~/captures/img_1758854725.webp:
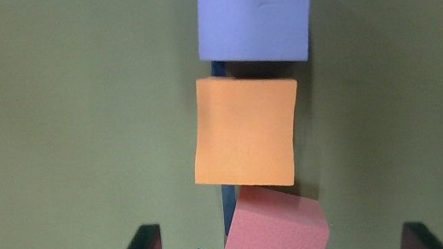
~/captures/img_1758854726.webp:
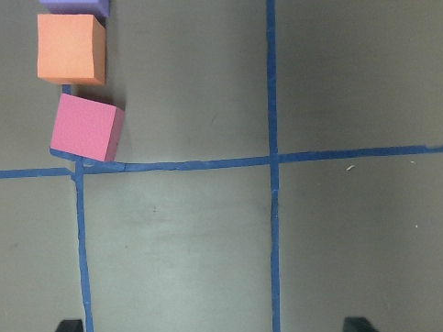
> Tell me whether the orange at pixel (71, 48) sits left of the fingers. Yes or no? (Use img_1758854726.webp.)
Yes
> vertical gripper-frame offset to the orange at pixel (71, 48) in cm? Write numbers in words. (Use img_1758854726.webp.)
Up fifteen centimetres
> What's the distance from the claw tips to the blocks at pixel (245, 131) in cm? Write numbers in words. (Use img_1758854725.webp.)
Eight centimetres
